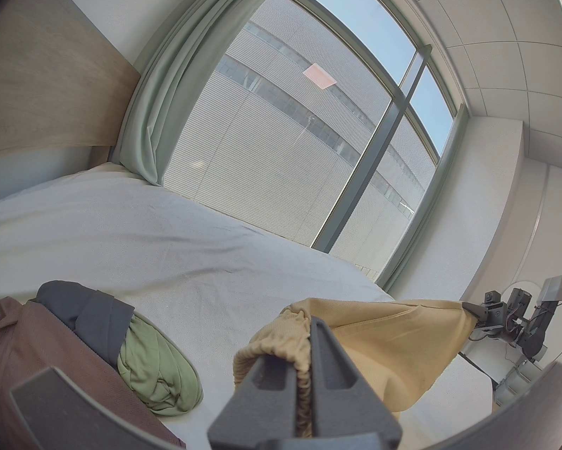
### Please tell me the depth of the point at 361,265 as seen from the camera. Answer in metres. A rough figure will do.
Roughly 1.80 m

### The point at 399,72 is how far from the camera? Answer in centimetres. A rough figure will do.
Roughly 120 cm

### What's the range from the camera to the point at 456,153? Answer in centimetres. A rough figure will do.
Roughly 156 cm

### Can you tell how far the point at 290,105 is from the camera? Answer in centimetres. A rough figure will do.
Roughly 111 cm

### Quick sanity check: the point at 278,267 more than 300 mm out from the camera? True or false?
True

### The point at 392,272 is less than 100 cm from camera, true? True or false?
False

